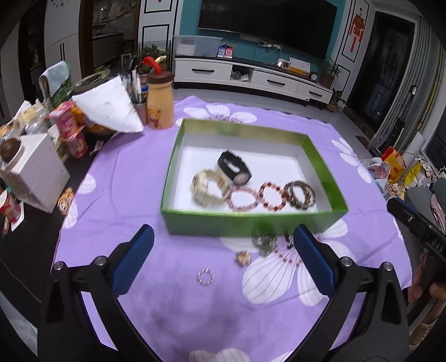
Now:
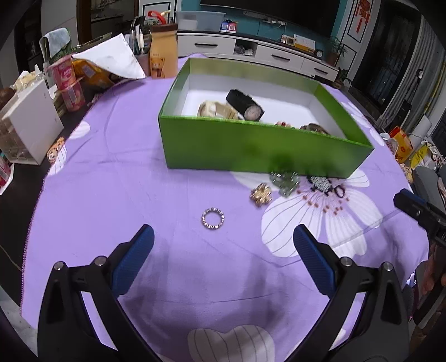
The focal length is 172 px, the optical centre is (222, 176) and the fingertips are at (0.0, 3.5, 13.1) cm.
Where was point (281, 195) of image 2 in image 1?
[260, 256]
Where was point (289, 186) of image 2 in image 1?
[267, 250]
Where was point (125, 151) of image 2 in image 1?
[131, 215]
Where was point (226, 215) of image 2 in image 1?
[215, 275]
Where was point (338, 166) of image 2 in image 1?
[316, 223]
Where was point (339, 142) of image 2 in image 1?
[315, 214]
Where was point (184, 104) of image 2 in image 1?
[180, 167]
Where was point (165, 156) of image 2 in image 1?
[167, 226]
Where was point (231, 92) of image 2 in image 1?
[222, 155]
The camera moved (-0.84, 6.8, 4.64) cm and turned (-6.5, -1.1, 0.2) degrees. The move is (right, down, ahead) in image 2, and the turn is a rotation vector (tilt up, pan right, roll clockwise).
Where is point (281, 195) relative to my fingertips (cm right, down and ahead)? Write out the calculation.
Match in image 1: (260, 256)
Lens distortion: too large to triangulate
Estimated depth: about 19.3 cm
Right of the camera: about 6.9 cm
Down from the camera: about 2.3 cm
Offset = (right, down, depth) - fingertips = (6.9, 2.3, 19.3) - (0.0, 3.5, 13.1) = (6.9, -1.2, 6.2) cm
Is that point where the fingertips would close? no
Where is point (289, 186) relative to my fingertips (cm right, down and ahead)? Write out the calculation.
Match in image 1: (267, 250)
Lens distortion: too large to triangulate
Estimated depth: about 19.1 cm
Right of the camera: about 7.8 cm
Down from the camera: about 1.2 cm
Offset = (right, down, depth) - fingertips = (7.8, 1.2, 19.1) - (0.0, 3.5, 13.1) = (7.8, -2.3, 6.0) cm
Is that point where the fingertips would close? no
